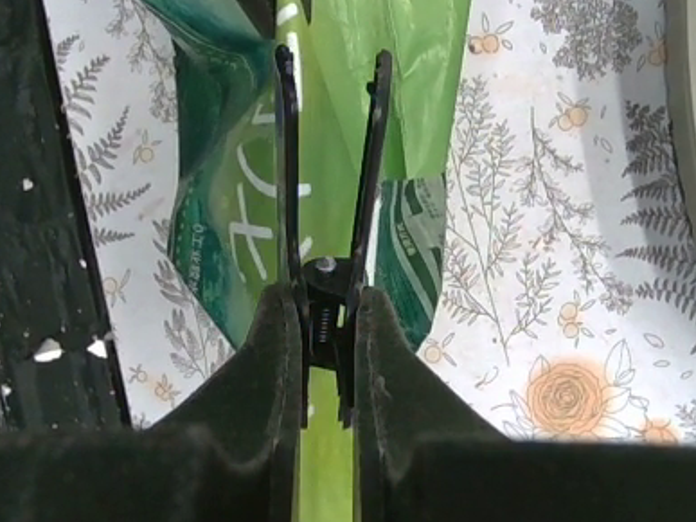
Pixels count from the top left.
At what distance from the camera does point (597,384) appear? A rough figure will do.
Point (597,384) sits 15 inches from the camera.
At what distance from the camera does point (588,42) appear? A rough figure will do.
Point (588,42) sits 15 inches from the camera.
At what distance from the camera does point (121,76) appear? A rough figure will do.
Point (121,76) sits 15 inches from the camera.
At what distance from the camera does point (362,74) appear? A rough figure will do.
Point (362,74) sits 9 inches from the camera.
